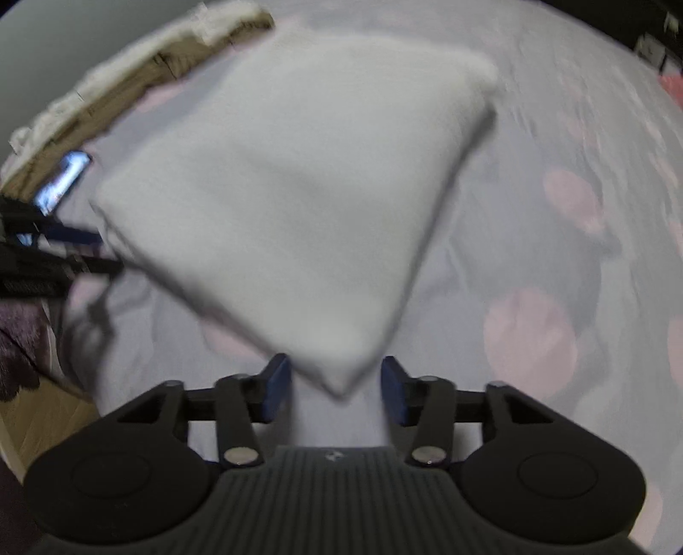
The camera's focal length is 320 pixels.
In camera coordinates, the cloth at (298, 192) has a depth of 17 cm.
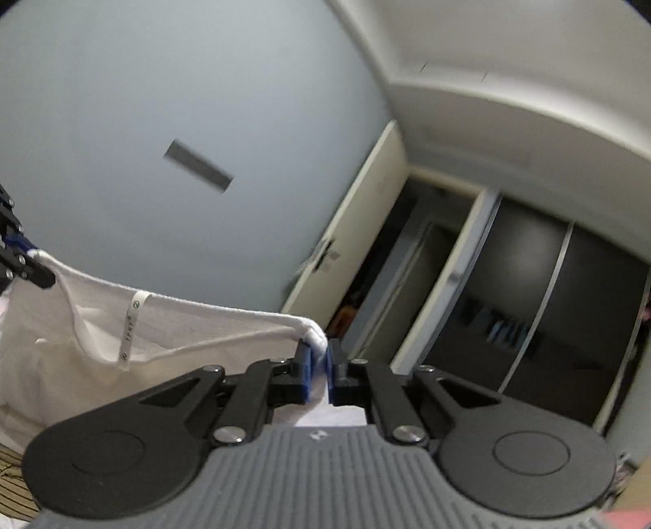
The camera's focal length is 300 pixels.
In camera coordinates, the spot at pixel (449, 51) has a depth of 145 cm.
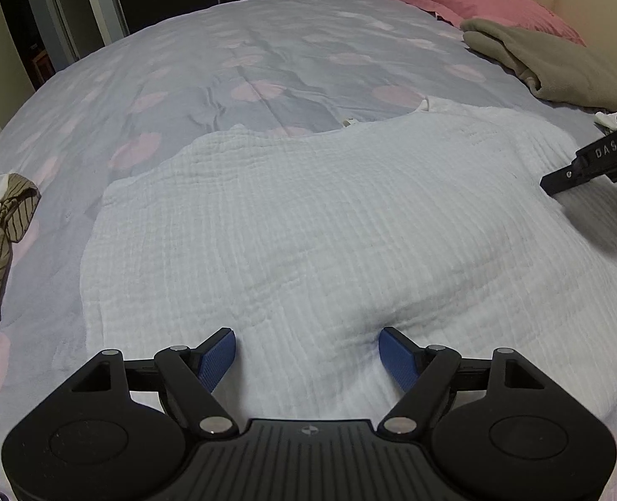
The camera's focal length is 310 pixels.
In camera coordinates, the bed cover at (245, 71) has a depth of 42 cm.
